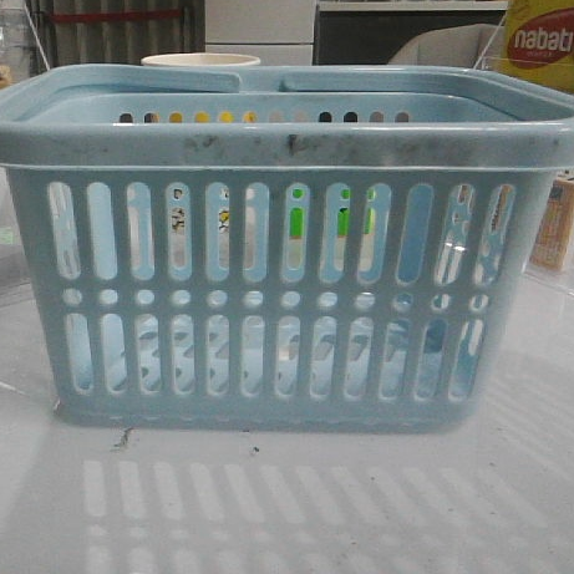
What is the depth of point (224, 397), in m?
0.348
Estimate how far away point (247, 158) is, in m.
0.264
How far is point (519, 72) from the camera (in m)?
0.630
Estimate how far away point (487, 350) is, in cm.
33.3
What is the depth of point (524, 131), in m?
0.256
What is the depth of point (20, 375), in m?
0.415
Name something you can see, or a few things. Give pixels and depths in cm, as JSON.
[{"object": "yellow nabati wafer box", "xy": [567, 41], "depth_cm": 58.7}, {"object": "beige small carton box", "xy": [573, 192], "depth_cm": 52.2}, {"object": "white paper cup", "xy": [208, 59], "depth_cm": 67.8}, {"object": "beige armchair background", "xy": [470, 46], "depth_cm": 163.0}]
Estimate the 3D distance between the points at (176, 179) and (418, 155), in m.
0.109
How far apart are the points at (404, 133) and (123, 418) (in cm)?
22.8
